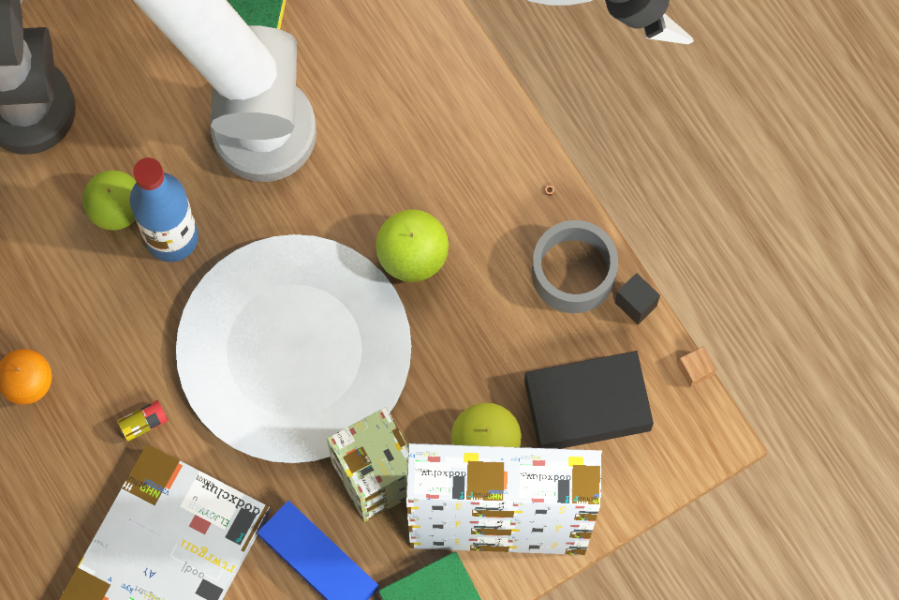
1. I want to know how far the bottle at 162,212 is from the camera. No need to be exact. Spell it out.
two hundred sixty-seven centimetres
2. What's the range from the camera to the cube at 697,367? No need to be exact. Spell it out.
two hundred seventy-five centimetres
3. Of the surface at 830,370 and the box at 588,401, which has the smaller depth?
the box at 588,401
4. Guess how far the surface at 384,151 is from the lens. No need to be exact. Spell it out.
two hundred eighty-five centimetres
5. What is the depth value of the surface at 282,375? No need to be exact. Spell it out.
two hundred seventy-eight centimetres
6. Camera-to-surface at 275,208 range? No need to be exact. Spell it out.
two hundred eighty-three centimetres
